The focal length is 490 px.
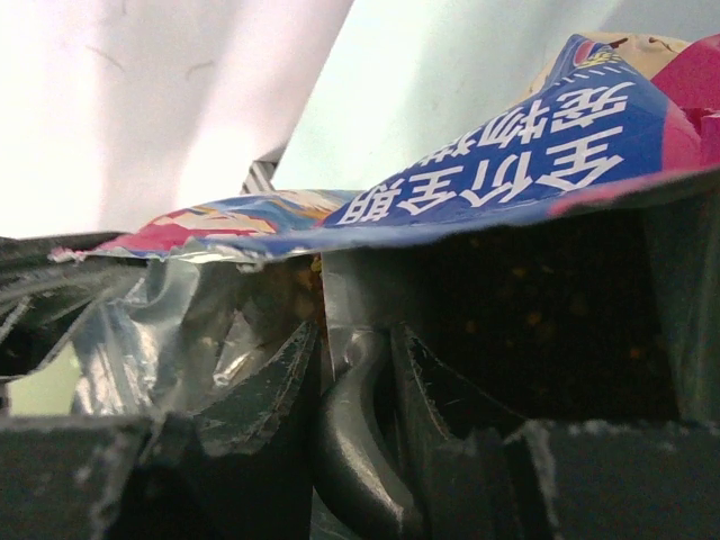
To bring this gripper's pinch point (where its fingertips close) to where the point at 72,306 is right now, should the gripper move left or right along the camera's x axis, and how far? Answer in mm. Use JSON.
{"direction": "left", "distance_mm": 99}

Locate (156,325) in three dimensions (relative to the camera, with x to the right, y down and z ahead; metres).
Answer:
(-0.069, 0.019, 0.164)

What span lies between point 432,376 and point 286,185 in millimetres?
561

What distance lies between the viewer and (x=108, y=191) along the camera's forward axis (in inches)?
24.09

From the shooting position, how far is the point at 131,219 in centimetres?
66.5

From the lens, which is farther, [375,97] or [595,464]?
[375,97]

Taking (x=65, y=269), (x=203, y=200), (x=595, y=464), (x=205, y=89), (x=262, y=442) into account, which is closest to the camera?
(x=595, y=464)

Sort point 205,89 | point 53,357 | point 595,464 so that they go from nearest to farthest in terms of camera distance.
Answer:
point 595,464, point 53,357, point 205,89

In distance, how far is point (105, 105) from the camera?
1.710 ft

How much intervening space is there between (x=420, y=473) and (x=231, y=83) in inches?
22.97

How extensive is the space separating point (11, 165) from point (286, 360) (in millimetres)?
567

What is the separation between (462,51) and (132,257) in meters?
0.350

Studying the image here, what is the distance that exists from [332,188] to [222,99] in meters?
0.180

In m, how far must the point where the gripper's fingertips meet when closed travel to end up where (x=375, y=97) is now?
0.401

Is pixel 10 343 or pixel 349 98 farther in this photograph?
pixel 349 98

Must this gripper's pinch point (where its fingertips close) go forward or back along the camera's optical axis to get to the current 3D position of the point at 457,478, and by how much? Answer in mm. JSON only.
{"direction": "back", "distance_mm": 99}

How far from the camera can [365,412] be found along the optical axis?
10.2 cm

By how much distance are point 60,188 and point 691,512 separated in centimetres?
67.4

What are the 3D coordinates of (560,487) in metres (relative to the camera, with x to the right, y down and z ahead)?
(0.013, 0.015, 0.032)

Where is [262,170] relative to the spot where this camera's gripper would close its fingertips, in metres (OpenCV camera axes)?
(-0.136, -0.159, 0.534)

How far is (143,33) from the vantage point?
1.583 ft

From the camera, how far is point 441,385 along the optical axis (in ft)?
0.302

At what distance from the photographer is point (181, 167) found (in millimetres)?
639

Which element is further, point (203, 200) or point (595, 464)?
point (203, 200)

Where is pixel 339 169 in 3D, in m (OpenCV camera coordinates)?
(-0.024, -0.114, 0.549)

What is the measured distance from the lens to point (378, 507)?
82 mm

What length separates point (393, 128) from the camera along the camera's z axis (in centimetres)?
48.2
